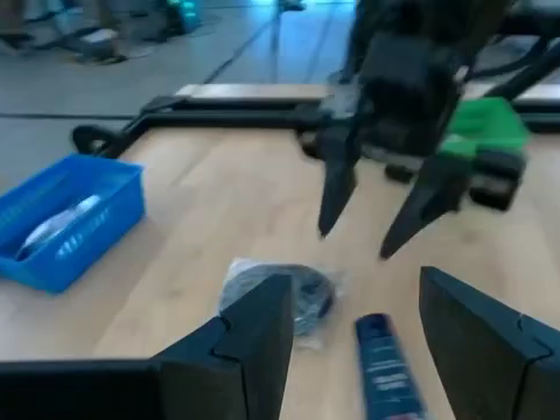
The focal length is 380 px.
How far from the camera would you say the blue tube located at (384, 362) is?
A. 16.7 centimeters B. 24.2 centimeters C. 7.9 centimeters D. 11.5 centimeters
B.
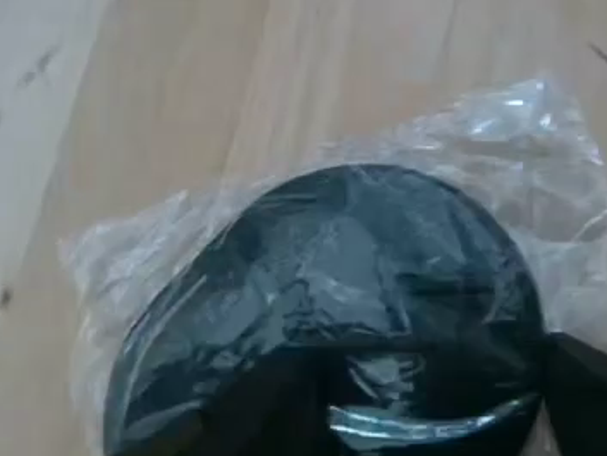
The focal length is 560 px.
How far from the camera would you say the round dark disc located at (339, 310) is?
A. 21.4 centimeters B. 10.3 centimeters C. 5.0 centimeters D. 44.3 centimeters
B.
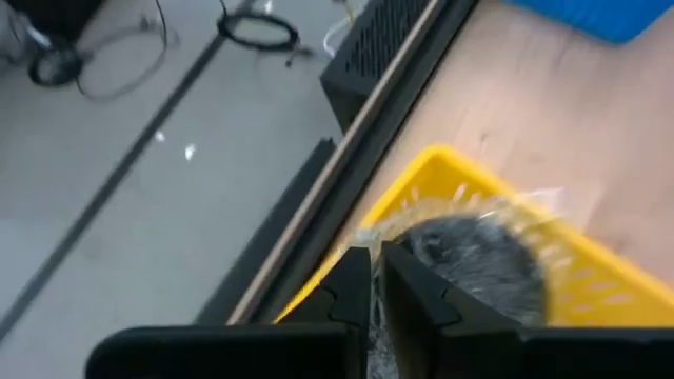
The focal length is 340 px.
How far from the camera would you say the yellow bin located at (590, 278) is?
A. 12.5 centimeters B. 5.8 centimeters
A.
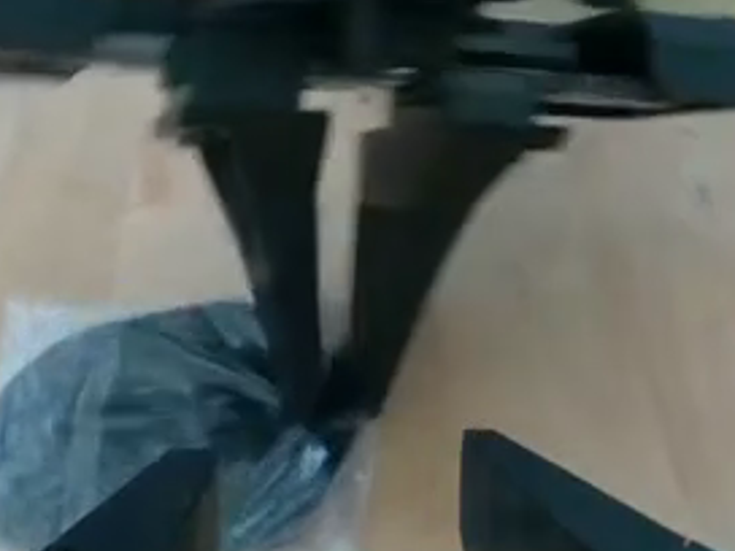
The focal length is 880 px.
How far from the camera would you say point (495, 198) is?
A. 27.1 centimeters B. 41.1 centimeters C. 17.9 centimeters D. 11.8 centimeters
A.
